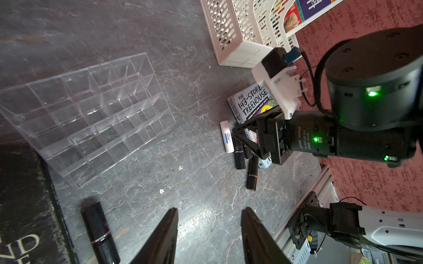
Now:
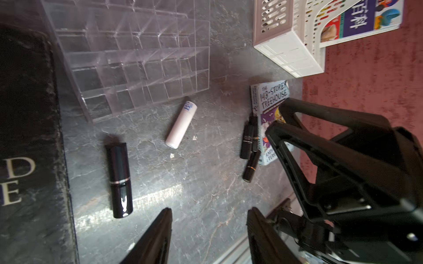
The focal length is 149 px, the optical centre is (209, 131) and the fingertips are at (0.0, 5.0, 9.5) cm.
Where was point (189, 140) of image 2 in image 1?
[175, 171]
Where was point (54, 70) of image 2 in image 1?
[41, 161]
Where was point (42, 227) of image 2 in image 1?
out of view
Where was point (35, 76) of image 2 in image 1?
[28, 171]
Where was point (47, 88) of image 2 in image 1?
[37, 177]
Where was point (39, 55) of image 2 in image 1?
[28, 154]
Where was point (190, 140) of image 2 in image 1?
[176, 171]
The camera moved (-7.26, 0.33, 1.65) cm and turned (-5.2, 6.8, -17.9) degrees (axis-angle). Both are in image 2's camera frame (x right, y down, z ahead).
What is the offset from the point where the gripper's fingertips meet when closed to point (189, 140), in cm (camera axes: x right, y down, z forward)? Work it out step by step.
In image 1: (175, 171)
Lens distortion: small
With the camera's turn undone = (175, 171) rotated by (5.2, -6.8, 17.9) degrees = (148, 143)
Parallax in x = 148 - 189 = -41 px
Pixels from centre = 148 - 209 = -61 px
Depth = (focal length · move right - pixels from centre · move ahead) / parallax = (149 · (-7.26) - (-61) · 1.65) / (-41) = (-1081.74 - (-100.65)) / (-41) = -981.09 / (-41) = 23.9 cm
Right of the camera = (x - centre x) · depth / focal length = (189 - 209) · 23.9 / 149 = -3.2 cm
Down from the camera = (y - centre y) · depth / focal length = (140 - 131) · 23.9 / 149 = 1.4 cm
Offset = (right, down, depth) - fingertips = (-3.2, 1.4, 23.9) - (0.0, 5.0, 9.5) = (-3.2, -3.6, 14.4) cm
Between the fingers? no
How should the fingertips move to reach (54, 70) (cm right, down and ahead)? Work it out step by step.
In image 1: (41, 161)
Lens distortion: small
With the camera's turn undone = (41, 161) rotated by (5.2, -6.8, 17.9) degrees = (-5, 86)
Parallax in x = -5 - 54 = -59 px
Pixels from centre = -5 - 209 = -214 px
Depth = (focal length · move right - pixels from centre · move ahead) / parallax = (149 · (-7.26) - (-214) · 1.65) / (-59) = (-1081.74 - (-353.1)) / (-59) = -728.64 / (-59) = 12.3 cm
Right of the camera ≈ -12.9 cm
Down from the camera ≈ -4.7 cm
Offset = (right, down, depth) - fingertips = (-12.9, -4.7, 12.3) - (0.0, 5.0, 9.5) = (-12.9, -9.7, 2.8) cm
Between the fingers? no
